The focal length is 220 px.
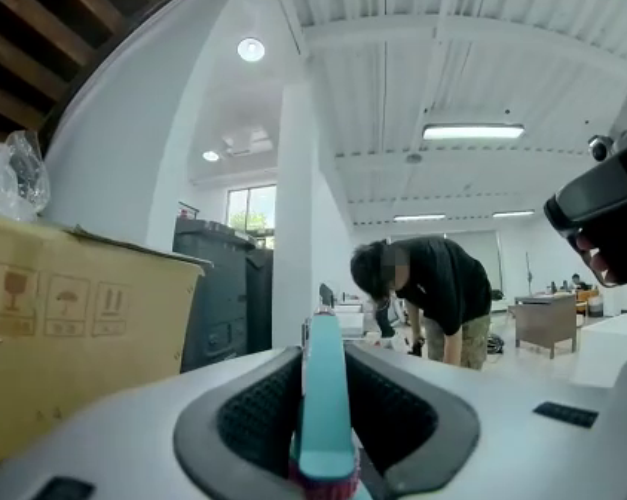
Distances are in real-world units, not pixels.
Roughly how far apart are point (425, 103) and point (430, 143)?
3.256ft

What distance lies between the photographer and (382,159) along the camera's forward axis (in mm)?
3079

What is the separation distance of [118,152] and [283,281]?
3.357 feet

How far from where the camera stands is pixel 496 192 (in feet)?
12.676

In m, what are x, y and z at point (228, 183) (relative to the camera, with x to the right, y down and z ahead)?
(-1.698, -1.321, 4.180)

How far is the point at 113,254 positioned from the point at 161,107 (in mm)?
688

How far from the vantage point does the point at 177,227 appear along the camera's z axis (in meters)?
0.800

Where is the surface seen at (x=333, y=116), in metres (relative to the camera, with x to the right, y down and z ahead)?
(0.231, -1.540, 2.333)

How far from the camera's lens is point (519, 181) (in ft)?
10.875

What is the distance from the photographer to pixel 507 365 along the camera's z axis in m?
1.772

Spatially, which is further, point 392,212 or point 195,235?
point 392,212

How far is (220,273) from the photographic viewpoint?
0.961 m

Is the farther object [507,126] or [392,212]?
[392,212]

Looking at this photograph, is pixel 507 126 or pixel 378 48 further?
pixel 507 126

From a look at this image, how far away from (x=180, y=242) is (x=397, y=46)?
7.016 ft

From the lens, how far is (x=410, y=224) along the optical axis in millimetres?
4894

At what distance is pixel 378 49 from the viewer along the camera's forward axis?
1.432m
